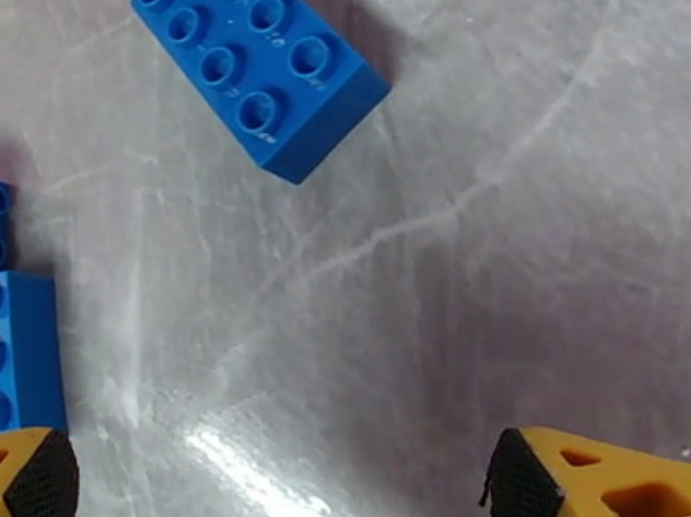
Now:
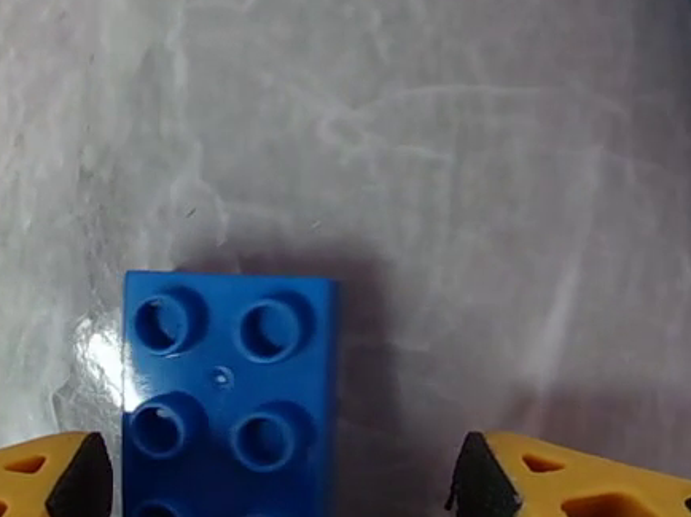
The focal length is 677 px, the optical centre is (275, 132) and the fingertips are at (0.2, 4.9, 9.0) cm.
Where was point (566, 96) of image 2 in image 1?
[122, 161]
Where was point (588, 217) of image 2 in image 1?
[140, 232]
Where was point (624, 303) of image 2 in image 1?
[170, 281]
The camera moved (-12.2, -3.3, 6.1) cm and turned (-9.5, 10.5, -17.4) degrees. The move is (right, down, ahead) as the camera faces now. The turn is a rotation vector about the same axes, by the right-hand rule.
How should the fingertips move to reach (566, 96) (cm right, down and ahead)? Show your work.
Same point in image 1: (122, 161)
Lens distortion: small
Corrected for the turn = (122, 161) rotated by (9.5, -10.5, 17.4) degrees = (-1, -23)
Disparity in x = -1 - 566 = -567 px
Pixels from centre = -1 - 275 = -276 px
Depth = (focal length * move right - pixels from centre * move ahead) / disparity = (677 * (-12.2) - (-276) * 6.1) / (-567) = (-8259.4 - (-1683.6)) / (-567) = -6575.8 / (-567) = 11.6 cm
Right of the camera ~ 5.4 cm
Down from the camera ~ -0.7 cm
From the fingertips = (right, down, depth) - fingertips = (5.4, -0.7, 11.6) - (0.2, 4.9, 9.0) = (5.2, -5.6, 2.6) cm
If I closed now, would that point be between the fingertips? no
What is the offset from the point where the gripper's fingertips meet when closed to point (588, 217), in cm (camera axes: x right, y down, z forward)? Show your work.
Same point in image 1: (140, 232)
Lens distortion: small
Corrected for the turn = (140, 232) rotated by (9.5, -10.5, 17.4) degrees = (-1, 56)
Disparity in x = -1 - 588 = -589 px
Pixels from centre = -1 - 275 = -276 px
Depth = (focal length * move right - pixels from centre * move ahead) / disparity = (677 * (-12.2) - (-276) * 6.1) / (-589) = (-8259.4 - (-1683.6)) / (-589) = -6575.8 / (-589) = 11.2 cm
Right of the camera ~ 5.7 cm
Down from the camera ~ 1.5 cm
From the fingertips = (right, down, depth) - fingertips = (5.7, 1.5, 11.2) - (0.2, 4.9, 9.0) = (5.5, -3.4, 2.2) cm
If I closed now, would that point be between the fingertips? no
